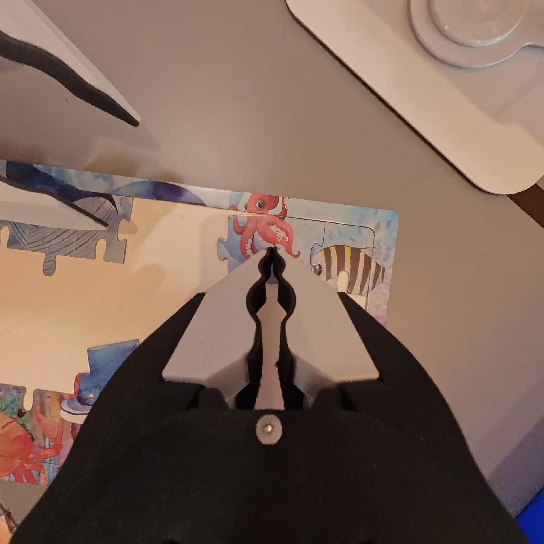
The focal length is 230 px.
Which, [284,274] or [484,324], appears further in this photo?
[484,324]

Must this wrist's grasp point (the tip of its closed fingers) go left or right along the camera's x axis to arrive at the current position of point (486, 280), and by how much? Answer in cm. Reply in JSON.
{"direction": "right", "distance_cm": 14.6}

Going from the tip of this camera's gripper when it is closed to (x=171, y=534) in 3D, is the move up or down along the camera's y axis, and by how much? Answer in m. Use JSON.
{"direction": "down", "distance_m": 0.057}

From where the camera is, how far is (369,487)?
0.137 feet

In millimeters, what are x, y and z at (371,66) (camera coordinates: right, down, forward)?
(69, -143, 158)

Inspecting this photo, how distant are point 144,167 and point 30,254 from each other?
100 millimetres

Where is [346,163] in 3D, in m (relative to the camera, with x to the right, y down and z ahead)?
(0.053, -0.076, 0.160)

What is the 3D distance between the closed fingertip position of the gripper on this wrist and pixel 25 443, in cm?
21.4

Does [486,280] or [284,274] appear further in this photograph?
[486,280]

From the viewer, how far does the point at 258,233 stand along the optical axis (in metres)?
0.159

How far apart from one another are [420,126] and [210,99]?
0.484ft

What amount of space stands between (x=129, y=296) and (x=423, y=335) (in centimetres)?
20.4

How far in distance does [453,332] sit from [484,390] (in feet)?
0.141

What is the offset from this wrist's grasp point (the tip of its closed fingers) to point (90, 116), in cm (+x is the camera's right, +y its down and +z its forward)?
(-13.0, -9.6, 1.0)

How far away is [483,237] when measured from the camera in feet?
0.515

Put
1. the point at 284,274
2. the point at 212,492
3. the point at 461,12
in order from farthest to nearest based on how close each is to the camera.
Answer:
the point at 461,12 > the point at 284,274 > the point at 212,492

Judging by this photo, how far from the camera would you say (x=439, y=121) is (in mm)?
156

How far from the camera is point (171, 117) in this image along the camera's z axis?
16.2 cm

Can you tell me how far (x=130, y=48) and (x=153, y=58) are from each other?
0.018m

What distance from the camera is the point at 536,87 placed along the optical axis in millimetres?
156

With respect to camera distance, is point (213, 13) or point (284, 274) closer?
point (284, 274)

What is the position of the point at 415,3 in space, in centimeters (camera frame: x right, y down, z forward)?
(9.7, -18.1, 15.4)

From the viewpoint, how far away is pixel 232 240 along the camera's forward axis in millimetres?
159

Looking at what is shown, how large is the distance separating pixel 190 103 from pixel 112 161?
0.069 metres

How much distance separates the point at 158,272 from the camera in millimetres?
159

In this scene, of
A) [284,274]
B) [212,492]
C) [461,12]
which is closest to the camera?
[212,492]

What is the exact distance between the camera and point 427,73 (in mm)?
157
